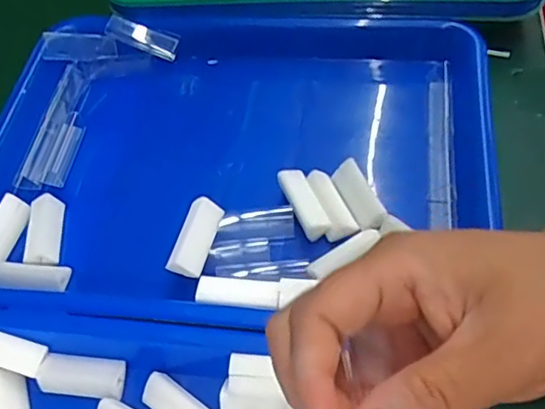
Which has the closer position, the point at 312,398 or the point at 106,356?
the point at 312,398

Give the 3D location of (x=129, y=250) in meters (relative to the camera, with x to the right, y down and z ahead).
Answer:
(-0.094, 0.030, 0.377)

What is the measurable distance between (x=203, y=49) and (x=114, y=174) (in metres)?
0.123

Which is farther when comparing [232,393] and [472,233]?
[232,393]

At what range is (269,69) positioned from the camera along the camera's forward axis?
0.447 meters

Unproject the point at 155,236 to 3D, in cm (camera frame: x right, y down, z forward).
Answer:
(-8.0, 2.2, 39.1)

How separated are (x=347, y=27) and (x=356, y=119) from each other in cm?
7.5

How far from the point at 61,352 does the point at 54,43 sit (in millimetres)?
244

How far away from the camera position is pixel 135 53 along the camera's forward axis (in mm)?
452

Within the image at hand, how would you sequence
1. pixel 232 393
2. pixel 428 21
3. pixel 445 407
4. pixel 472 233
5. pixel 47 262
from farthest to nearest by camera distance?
pixel 428 21 > pixel 47 262 > pixel 232 393 > pixel 472 233 > pixel 445 407

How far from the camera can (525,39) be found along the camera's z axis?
1.424ft

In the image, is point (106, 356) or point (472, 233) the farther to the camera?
point (106, 356)

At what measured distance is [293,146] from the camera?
1.357 feet

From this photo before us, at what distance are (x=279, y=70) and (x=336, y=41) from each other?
4.7 cm

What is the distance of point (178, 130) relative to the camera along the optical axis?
0.436 m

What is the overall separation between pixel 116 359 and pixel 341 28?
0.282 metres

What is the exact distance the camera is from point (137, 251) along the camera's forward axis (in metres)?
0.379

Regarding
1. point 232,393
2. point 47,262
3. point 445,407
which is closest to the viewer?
point 445,407

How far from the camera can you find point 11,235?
363 mm

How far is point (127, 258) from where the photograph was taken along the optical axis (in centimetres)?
37.2

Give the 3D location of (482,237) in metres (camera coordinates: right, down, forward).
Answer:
(0.073, 0.011, 0.203)

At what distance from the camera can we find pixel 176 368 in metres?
0.312

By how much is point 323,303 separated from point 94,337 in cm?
17.2
